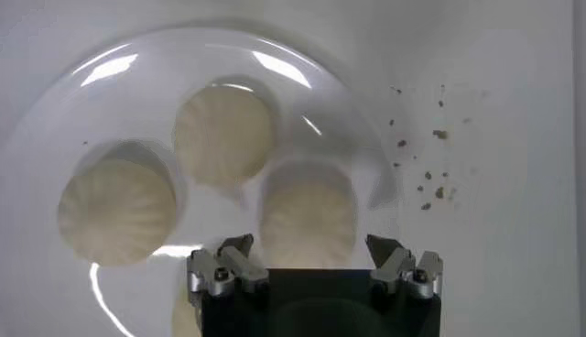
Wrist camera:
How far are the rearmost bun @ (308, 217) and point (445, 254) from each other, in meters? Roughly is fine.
Around 0.14 m, point to point.
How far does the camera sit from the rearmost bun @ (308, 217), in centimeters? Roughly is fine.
The rearmost bun @ (308, 217) sits about 26 cm away.
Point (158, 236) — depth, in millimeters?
Maybe 245 mm.
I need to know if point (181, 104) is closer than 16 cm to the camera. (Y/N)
N
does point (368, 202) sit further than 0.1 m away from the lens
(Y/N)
Y
